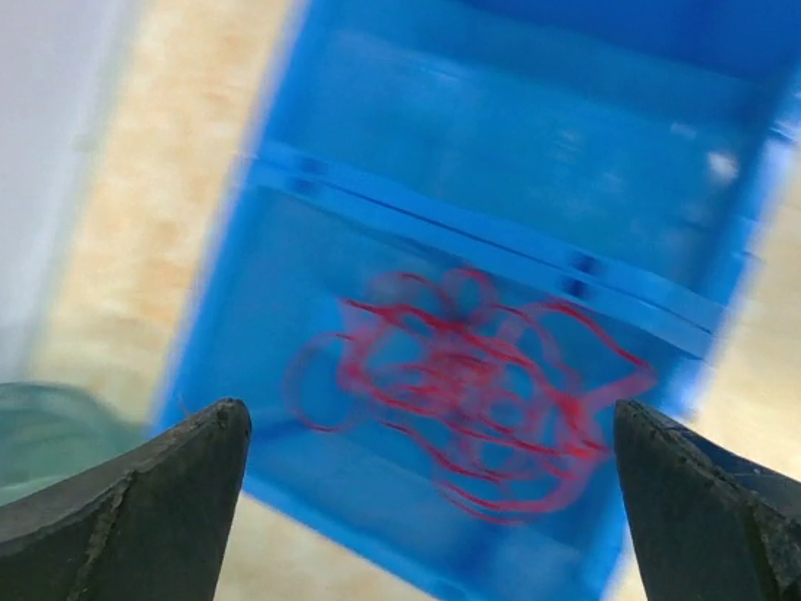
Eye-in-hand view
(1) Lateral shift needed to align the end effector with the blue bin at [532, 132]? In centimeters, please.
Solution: 6.2 cm right.
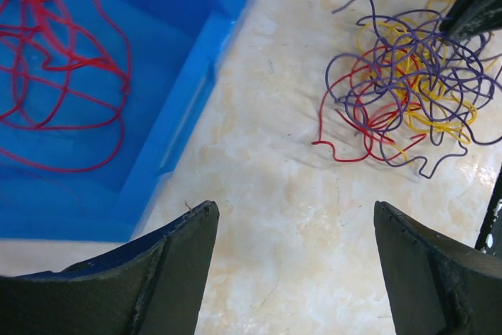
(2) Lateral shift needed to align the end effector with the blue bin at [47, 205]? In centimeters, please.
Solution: 10.8 cm left.
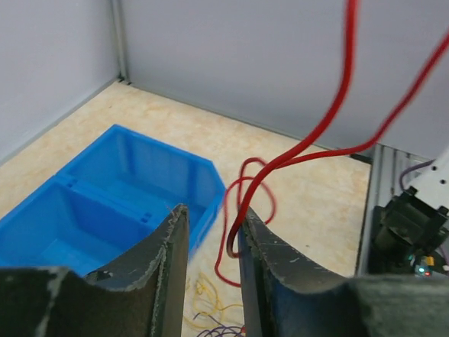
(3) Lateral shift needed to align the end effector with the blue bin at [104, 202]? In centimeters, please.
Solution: 15.8 cm left.
